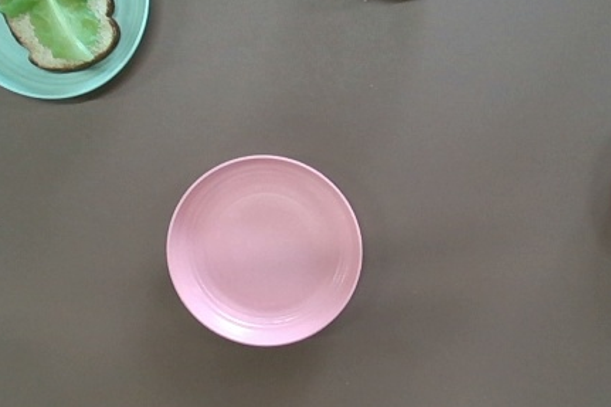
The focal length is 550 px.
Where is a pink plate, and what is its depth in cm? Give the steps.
Pixel: (264, 234)
Edge pixels: (167, 251), (360, 251)
Apparent size = 360 - 167 = 193 px
True size ≈ 19.7 cm
Distance = focal length * true size / apparent size = 550 * 19.7 / 193 = 56.1 cm
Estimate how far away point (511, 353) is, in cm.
60.3
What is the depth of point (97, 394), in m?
0.611
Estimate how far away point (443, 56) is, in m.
0.549
